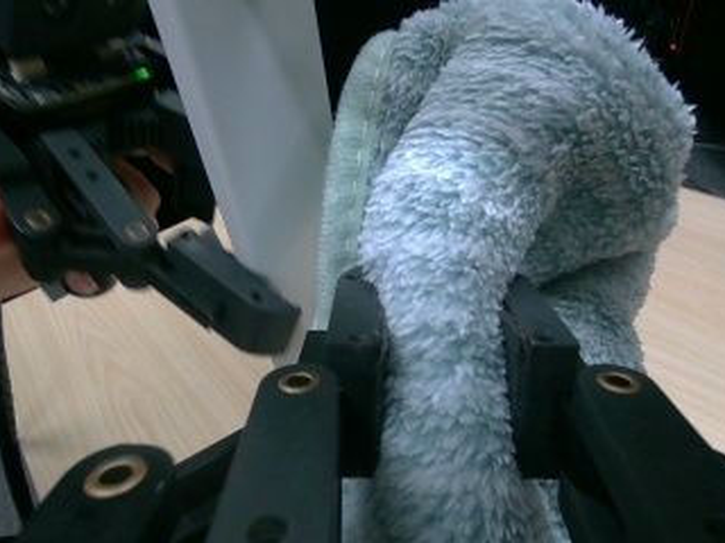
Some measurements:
The spot at [37, 476] lies at roughly 320 mm from the camera.
Along the camera's viewing axis, the post at [245, 136] is 139 mm out.
Depth comparison of the spot at [71, 338] and the towel at [517, 170]: the farther is the spot at [71, 338].
